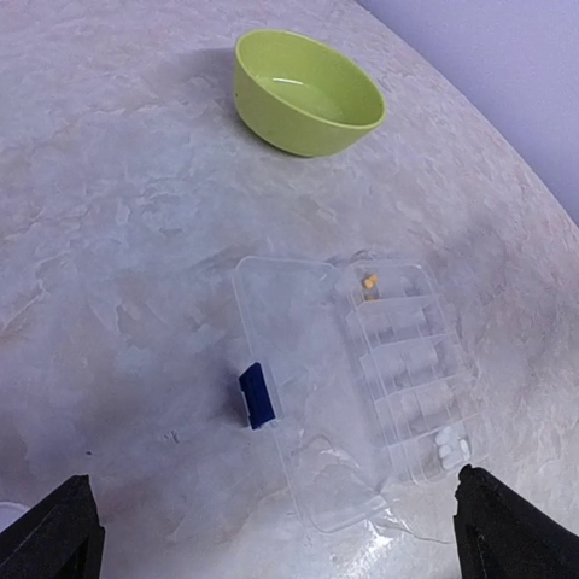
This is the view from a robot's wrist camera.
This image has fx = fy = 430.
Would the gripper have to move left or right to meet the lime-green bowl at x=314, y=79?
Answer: To reach the lime-green bowl, the hand has to go right.
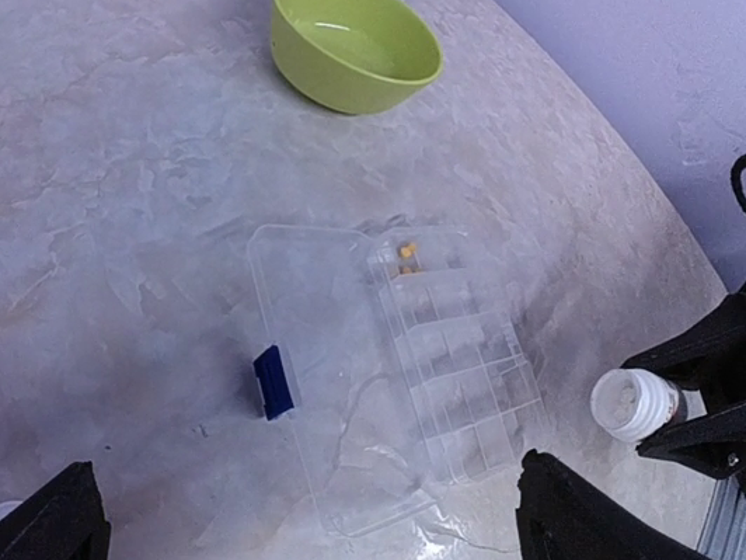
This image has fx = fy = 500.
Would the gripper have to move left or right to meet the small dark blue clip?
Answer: To reach the small dark blue clip, the hand has to go left.
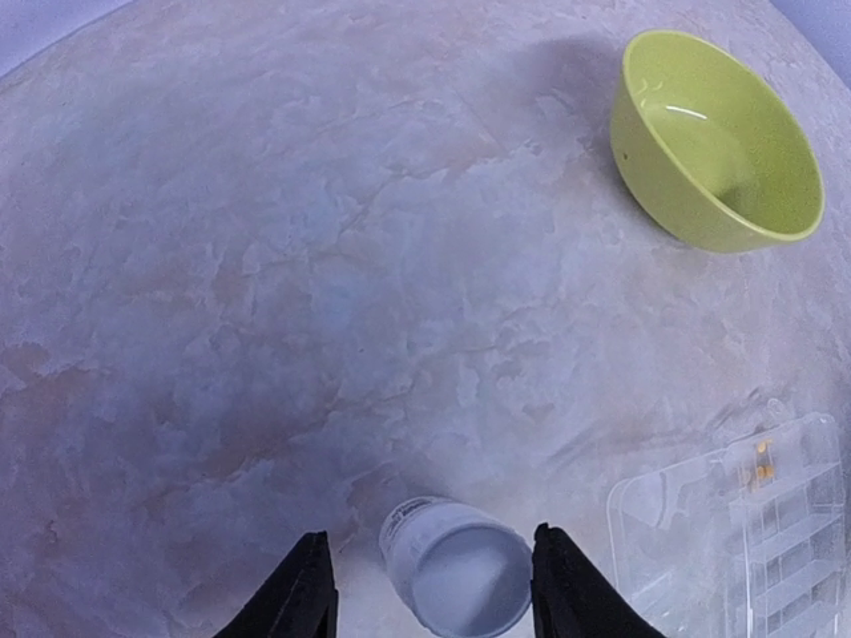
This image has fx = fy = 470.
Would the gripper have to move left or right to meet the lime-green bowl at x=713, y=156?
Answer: To reach the lime-green bowl, the hand has to go right.
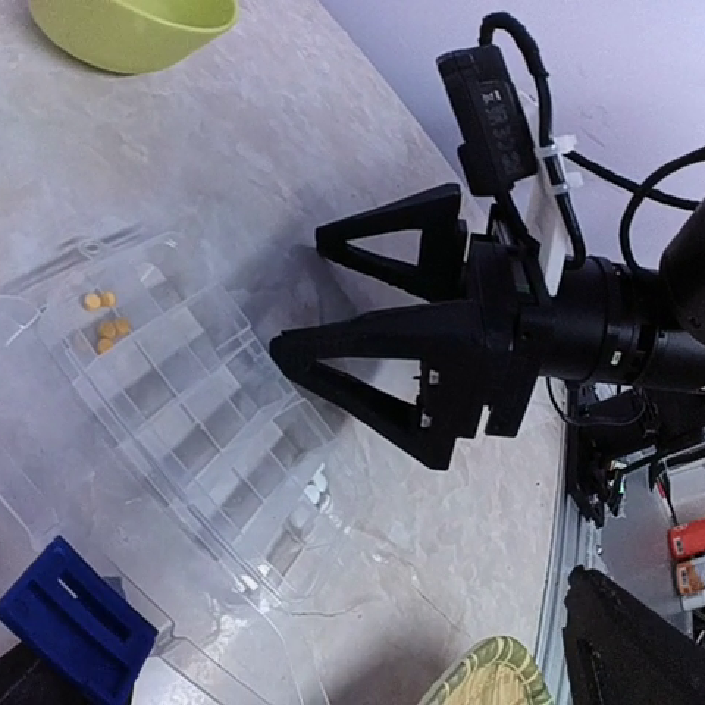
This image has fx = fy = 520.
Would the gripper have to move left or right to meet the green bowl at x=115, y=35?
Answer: To reach the green bowl, the hand has to go left.
